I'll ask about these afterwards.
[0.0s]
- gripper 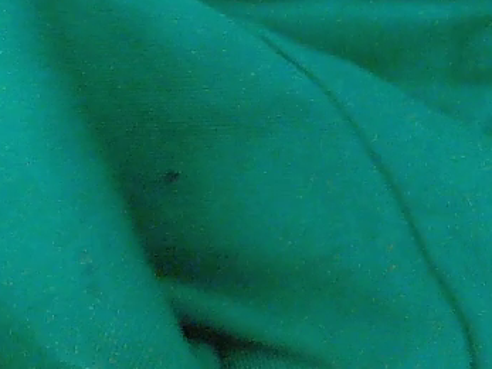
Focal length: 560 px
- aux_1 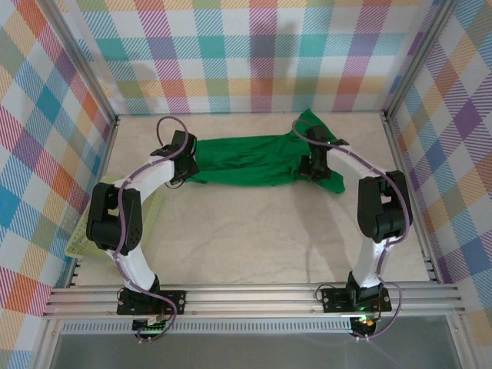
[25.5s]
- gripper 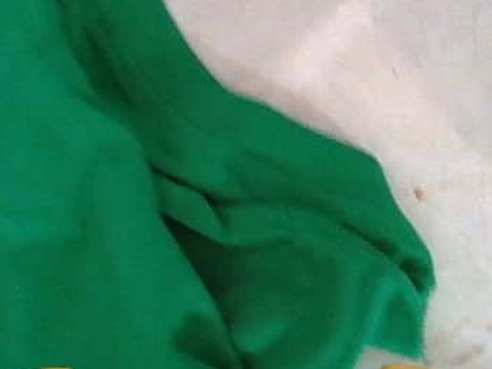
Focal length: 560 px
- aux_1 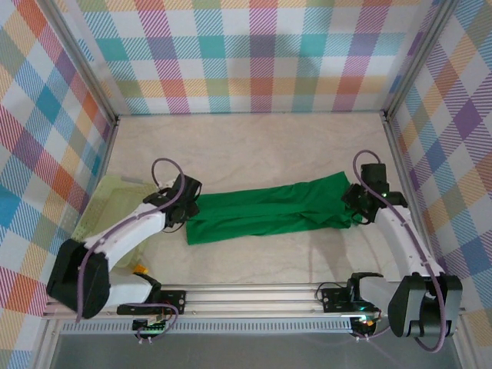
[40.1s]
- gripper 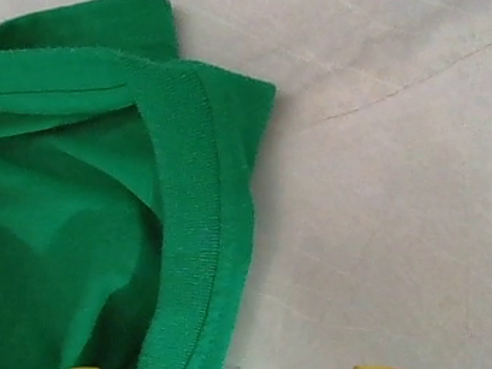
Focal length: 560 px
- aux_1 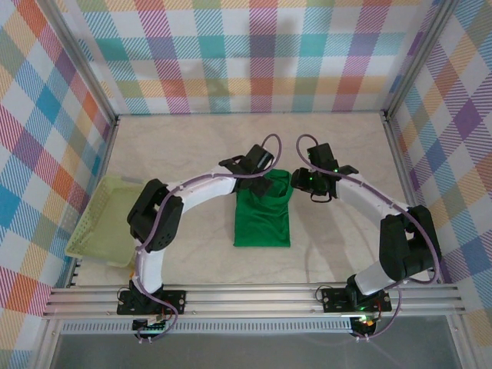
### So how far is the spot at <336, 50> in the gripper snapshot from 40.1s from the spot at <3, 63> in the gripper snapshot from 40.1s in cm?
9.9 cm

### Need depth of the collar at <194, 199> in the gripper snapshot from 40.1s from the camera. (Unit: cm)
14.8 cm

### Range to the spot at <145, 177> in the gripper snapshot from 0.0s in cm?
10.6 cm

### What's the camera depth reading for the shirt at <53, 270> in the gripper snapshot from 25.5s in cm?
18.3 cm

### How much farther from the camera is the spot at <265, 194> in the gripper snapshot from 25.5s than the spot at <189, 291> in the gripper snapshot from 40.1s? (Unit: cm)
3.2 cm

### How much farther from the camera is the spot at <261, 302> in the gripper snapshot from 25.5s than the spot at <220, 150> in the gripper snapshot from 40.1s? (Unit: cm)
3.0 cm

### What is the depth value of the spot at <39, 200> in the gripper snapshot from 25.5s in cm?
18.2 cm

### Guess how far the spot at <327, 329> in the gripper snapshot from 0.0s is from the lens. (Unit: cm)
10.1 cm

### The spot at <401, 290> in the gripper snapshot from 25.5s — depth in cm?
16.9 cm

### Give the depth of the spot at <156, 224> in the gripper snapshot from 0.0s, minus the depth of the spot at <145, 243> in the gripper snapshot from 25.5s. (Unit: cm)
-6.9 cm

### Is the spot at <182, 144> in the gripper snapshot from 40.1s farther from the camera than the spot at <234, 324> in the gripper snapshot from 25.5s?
no

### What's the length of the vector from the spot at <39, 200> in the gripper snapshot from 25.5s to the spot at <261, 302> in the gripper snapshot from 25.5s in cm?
8.1 cm

